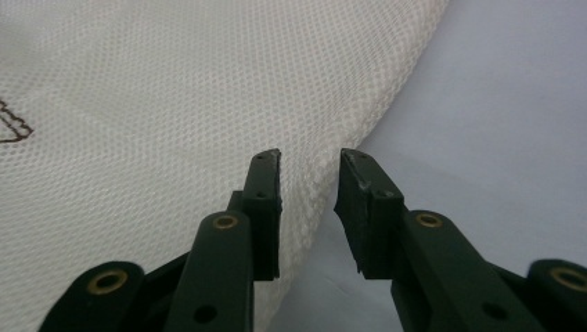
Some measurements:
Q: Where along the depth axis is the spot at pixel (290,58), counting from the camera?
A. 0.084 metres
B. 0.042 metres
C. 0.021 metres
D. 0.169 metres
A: D. 0.169 metres
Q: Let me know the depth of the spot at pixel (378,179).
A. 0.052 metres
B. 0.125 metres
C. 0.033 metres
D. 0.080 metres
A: D. 0.080 metres
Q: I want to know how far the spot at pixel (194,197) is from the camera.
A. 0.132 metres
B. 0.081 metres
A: A. 0.132 metres
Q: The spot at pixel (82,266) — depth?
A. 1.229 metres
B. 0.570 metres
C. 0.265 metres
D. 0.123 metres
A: D. 0.123 metres
